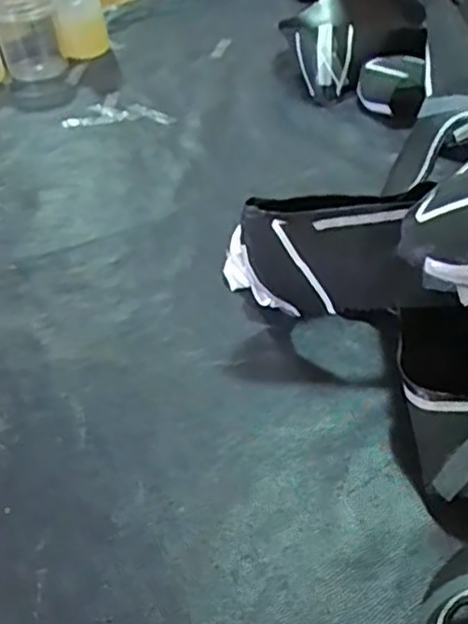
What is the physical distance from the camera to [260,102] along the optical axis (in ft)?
2.66

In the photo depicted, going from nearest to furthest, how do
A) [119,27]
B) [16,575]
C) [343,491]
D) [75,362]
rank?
[16,575]
[343,491]
[75,362]
[119,27]

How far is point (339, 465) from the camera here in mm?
400

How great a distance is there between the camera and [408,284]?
0.45 meters

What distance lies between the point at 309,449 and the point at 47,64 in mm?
744

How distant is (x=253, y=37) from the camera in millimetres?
965

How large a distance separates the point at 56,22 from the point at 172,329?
2.002 feet

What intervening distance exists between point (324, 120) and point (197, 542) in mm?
545

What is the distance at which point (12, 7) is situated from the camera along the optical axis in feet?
2.85

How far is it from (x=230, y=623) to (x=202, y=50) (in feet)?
2.59

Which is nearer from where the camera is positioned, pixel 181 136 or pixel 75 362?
pixel 75 362

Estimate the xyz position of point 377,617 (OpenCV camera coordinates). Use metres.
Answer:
(0.072, 0.152, 0.326)

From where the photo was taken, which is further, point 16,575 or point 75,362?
point 75,362

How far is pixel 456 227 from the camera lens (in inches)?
15.43

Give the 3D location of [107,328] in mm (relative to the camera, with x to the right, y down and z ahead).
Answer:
(-95, 13, 512)

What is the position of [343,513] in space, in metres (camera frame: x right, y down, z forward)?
(0.062, 0.114, 0.374)

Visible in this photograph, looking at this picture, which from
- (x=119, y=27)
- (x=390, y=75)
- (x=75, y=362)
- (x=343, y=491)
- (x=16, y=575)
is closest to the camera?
(x=16, y=575)

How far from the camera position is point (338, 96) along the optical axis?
79.6 centimetres

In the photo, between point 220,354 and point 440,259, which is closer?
point 440,259

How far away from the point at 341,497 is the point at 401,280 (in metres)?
0.15

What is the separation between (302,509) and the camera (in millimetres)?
378

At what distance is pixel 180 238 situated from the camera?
60.6 cm

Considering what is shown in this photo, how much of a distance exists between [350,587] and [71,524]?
0.16 meters
